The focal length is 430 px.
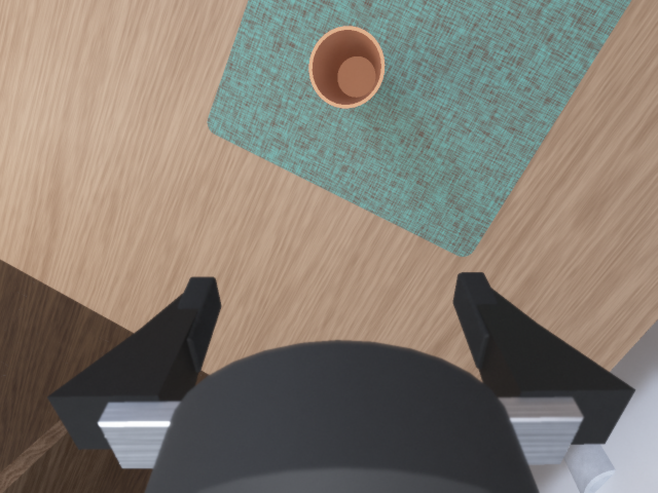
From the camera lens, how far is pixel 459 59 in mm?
444

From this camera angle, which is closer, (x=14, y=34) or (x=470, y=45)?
(x=470, y=45)

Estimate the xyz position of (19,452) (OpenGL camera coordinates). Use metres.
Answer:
(-1.219, -0.811, -1.673)

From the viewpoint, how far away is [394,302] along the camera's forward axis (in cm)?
53.6

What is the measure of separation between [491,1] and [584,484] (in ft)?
1.938

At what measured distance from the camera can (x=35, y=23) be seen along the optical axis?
1.671 feet

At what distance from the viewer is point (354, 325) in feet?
1.819

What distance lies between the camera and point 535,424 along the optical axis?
0.089 meters

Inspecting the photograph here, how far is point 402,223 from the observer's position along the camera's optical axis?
0.504 m

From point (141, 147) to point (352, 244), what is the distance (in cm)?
29.0

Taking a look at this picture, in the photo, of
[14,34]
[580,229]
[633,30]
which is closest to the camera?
[633,30]

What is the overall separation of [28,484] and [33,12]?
97.8cm

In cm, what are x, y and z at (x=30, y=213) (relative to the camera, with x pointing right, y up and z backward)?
(-41.2, 4.6, -58.7)

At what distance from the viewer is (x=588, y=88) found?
434 millimetres

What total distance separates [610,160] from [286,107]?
1.164 ft

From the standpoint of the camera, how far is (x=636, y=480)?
19.61 inches

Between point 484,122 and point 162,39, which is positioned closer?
point 484,122
